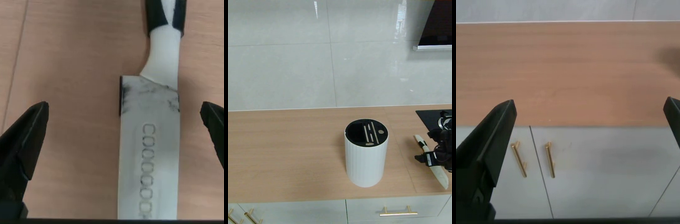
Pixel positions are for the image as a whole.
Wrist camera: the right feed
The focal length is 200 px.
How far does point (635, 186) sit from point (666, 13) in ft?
2.314

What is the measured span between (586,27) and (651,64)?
13.69 inches

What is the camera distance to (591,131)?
1.433ft

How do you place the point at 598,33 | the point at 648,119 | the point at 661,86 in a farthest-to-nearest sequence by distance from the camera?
the point at 598,33
the point at 661,86
the point at 648,119

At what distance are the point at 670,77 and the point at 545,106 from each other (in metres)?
0.338

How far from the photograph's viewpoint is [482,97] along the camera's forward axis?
1.556 feet

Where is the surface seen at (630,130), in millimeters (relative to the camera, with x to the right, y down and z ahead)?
(136, 42, 436)

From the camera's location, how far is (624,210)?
80.2cm

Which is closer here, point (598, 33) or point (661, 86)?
point (661, 86)

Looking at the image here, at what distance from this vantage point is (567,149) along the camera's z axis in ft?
1.605

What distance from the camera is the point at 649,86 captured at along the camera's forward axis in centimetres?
49.2

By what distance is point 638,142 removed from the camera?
1.533 feet

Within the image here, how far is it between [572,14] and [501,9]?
291 millimetres

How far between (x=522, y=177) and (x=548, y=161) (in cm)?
14.1

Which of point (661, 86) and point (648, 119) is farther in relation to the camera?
point (661, 86)

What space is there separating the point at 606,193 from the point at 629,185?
8.9cm

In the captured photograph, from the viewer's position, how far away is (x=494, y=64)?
594mm

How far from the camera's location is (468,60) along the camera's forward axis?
614 millimetres

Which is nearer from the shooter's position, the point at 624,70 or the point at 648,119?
the point at 648,119

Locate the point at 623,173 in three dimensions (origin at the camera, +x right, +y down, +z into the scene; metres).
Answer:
(0.159, 0.180, 0.577)

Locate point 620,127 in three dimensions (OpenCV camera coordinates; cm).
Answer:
(11.1, 3.4, 42.5)

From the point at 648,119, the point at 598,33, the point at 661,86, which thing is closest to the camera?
the point at 648,119

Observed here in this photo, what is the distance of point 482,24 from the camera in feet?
2.817
